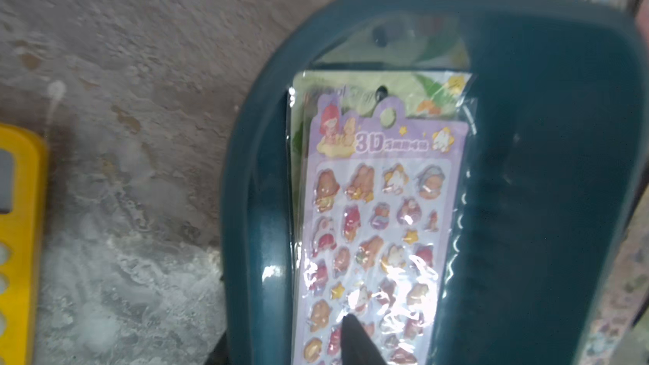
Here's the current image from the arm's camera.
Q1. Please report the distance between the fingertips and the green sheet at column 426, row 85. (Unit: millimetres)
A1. 104 millimetres

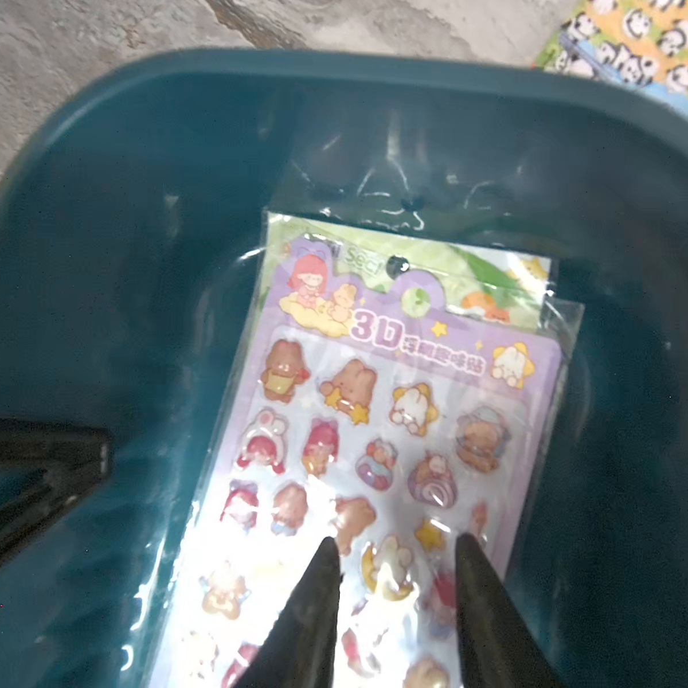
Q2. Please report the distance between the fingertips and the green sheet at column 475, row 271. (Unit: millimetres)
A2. 78 millimetres

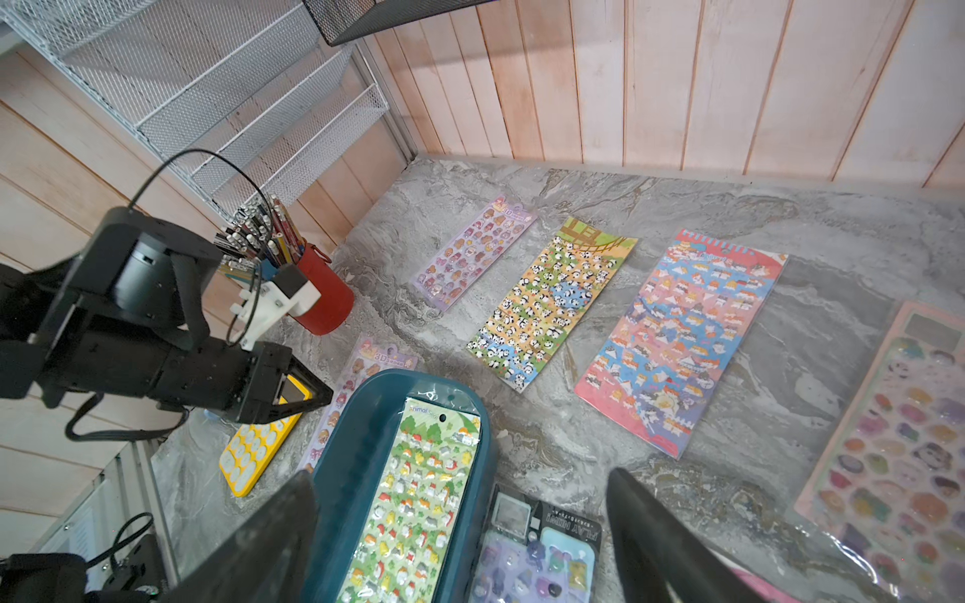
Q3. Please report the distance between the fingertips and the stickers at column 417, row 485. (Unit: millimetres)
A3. 290 millimetres

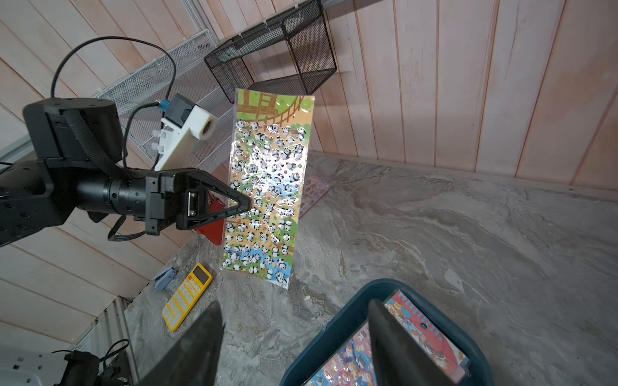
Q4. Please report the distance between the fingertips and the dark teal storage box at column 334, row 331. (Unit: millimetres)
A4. 288 millimetres

